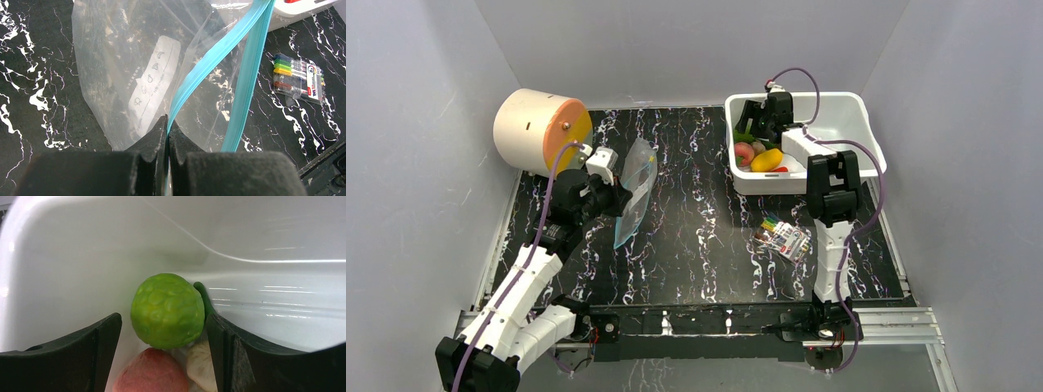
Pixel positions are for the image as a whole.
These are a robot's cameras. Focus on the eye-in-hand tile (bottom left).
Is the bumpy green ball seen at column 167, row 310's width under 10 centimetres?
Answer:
Yep
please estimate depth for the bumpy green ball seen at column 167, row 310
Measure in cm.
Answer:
~14.6 centimetres
